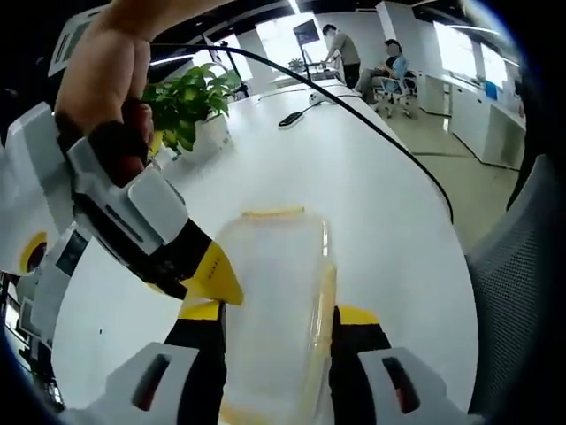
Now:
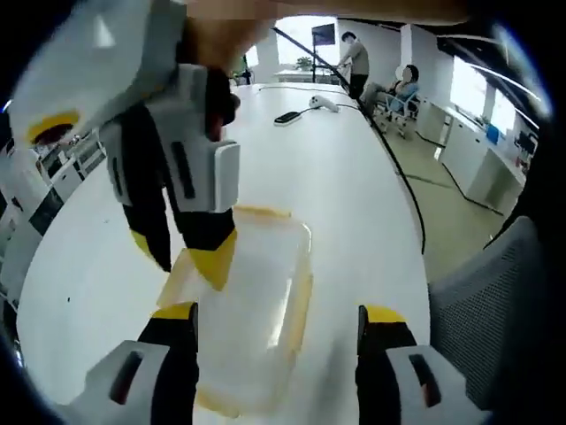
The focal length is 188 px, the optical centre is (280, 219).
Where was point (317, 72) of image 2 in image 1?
[311, 70]
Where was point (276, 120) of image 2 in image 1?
[280, 124]
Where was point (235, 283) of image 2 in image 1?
[258, 290]
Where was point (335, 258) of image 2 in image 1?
[360, 246]
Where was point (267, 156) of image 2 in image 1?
[275, 159]
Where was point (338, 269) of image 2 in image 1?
[365, 257]
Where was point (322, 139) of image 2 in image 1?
[327, 131]
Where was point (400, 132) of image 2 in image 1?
[405, 112]
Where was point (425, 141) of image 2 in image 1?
[431, 115]
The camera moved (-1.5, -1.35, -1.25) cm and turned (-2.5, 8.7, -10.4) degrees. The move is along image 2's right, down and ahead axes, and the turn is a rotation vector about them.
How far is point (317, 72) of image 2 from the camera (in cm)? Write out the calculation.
Match in image 1: (311, 70)
Lens distortion: too large to triangulate
Estimated depth ≈ 237.5 cm
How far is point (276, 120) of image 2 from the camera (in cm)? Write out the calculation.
Match in image 1: (280, 124)
Lens distortion: too large to triangulate
Estimated depth ≈ 53.3 cm
